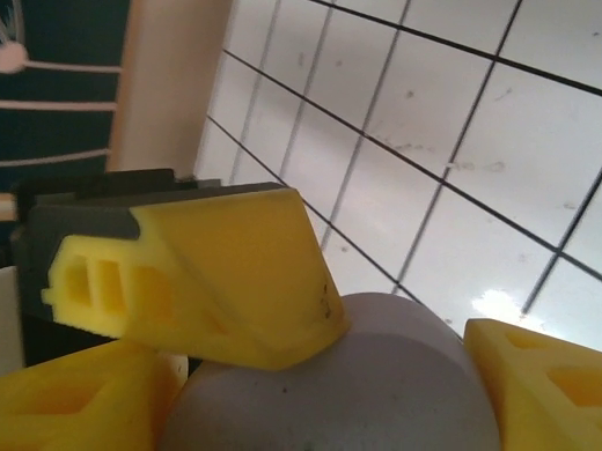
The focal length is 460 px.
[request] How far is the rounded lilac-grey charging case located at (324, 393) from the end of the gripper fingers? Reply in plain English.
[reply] 2.2 centimeters, roughly.
